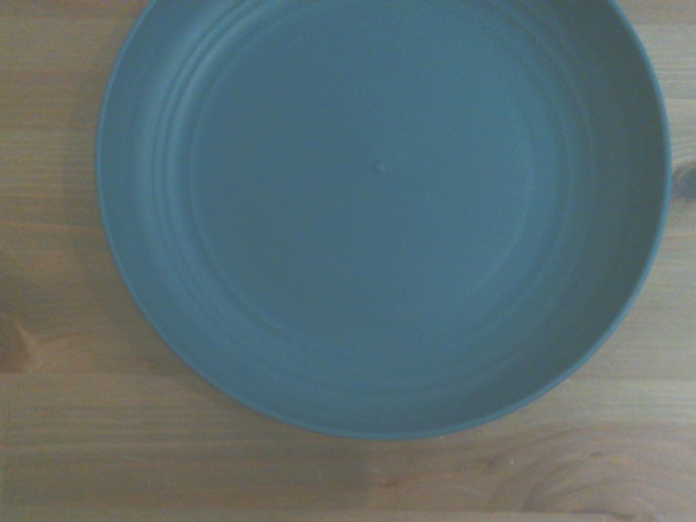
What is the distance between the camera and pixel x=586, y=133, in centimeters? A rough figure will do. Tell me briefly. Close to 25 centimetres.
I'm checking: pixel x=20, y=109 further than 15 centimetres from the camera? yes
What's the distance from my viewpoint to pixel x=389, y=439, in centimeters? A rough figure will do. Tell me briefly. It's about 22 centimetres away.
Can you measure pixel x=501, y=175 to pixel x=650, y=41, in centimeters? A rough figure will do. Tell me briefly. Close to 8 centimetres.
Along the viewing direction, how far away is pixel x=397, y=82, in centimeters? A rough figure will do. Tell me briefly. 25 centimetres from the camera.
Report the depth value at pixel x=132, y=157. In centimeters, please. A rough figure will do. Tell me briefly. Maybe 24 centimetres.
